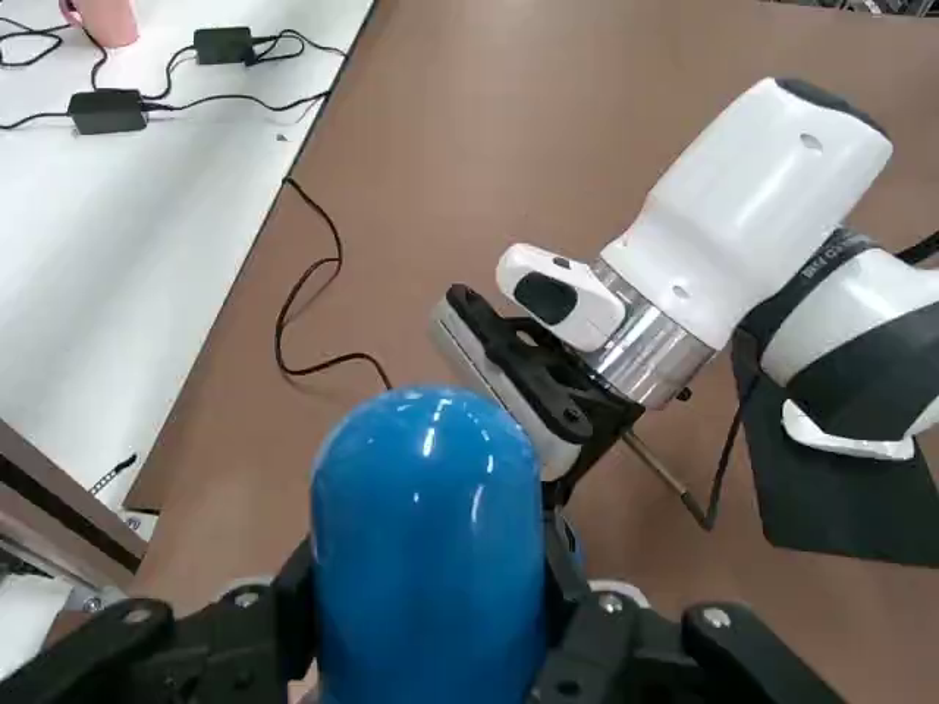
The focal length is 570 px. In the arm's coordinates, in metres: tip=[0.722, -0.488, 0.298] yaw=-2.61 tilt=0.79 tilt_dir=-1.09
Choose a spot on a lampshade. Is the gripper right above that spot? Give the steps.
Lampshade: at (426, 528)
Going straight down, the gripper lands at: (442, 544)
Gap right in the image ≈ -0.003 m
Gap up in the image ≈ -0.012 m, ignoring height (the point only appears above the landing spot because of the viewpoint)
Image right, in the arm's axes = (cos(yaw), sin(yaw)) = (cos(-2.61), sin(-2.61)) = (-0.862, -0.507)
Image up, in the arm's axes = (-sin(yaw), cos(yaw)) = (0.507, -0.862)
Move = gap right · image right + gap up · image up = -0.003 · (-0.862, -0.507) + (-0.012) · (0.507, -0.862) = (-0.003, 0.012) m
New position = tip + move = (0.722, -0.488) + (-0.003, 0.012) = (0.719, -0.476) m
Distance to move = √((-0.003)² + 0.012²) = 0.012 m
Lined up (within 0.02 m)? 0.012 < 0.02, so yes
